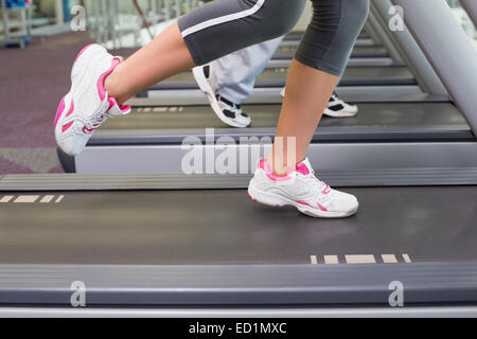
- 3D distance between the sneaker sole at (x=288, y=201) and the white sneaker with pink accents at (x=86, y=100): 1.8 feet
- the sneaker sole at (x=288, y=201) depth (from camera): 7.0 feet
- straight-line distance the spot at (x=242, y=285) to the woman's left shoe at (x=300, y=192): 1.3 feet
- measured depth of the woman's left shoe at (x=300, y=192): 6.9 feet
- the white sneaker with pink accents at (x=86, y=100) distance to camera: 6.6 feet
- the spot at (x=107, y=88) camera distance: 6.4 feet
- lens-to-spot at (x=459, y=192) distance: 7.6 feet
